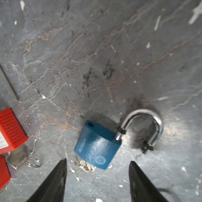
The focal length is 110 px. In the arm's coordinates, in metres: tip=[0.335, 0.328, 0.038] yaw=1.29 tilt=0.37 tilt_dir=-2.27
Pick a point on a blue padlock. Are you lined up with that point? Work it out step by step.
Blue padlock: at (98, 145)
Where the gripper would land: (100, 155)
Gap right in the image ~ -0.002 m
Gap up in the image ~ 0.010 m
Image right, in the arm's axes = (cos(yaw), sin(yaw)) = (cos(1.29), sin(1.29)) = (0.277, 0.961)
Image up, in the arm's axes = (-sin(yaw), cos(yaw)) = (-0.961, 0.277)
Move = gap right * image right + gap up * image up = -0.002 * (0.277, 0.961) + 0.010 * (-0.961, 0.277) = (-0.010, 0.001) m
Goal = tip + move = (0.335, 0.328) + (-0.010, 0.001) = (0.325, 0.329) m
Distance to move = sqrt((-0.010)**2 + 0.001**2) = 0.010 m
Lined up (within 0.02 m)? 0.010 < 0.02, so yes
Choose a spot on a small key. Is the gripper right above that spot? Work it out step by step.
Small key: at (85, 167)
Where the gripper would land: (100, 155)
Gap right in the image ~ -0.022 m
Gap up in the image ~ -0.035 m
Image right, in the arm's axes = (cos(yaw), sin(yaw)) = (cos(1.29), sin(1.29)) = (0.277, 0.961)
Image up, in the arm's axes = (-sin(yaw), cos(yaw)) = (-0.961, 0.277)
Move = gap right * image right + gap up * image up = -0.022 * (0.277, 0.961) + (-0.035) * (-0.961, 0.277) = (0.028, -0.031) m
Goal = tip + move = (0.335, 0.328) + (0.028, -0.031) = (0.363, 0.297) m
Distance to move = sqrt(0.028**2 + (-0.031)**2) = 0.042 m
Lined up (within 0.02 m)? 0.042 >= 0.02, so no
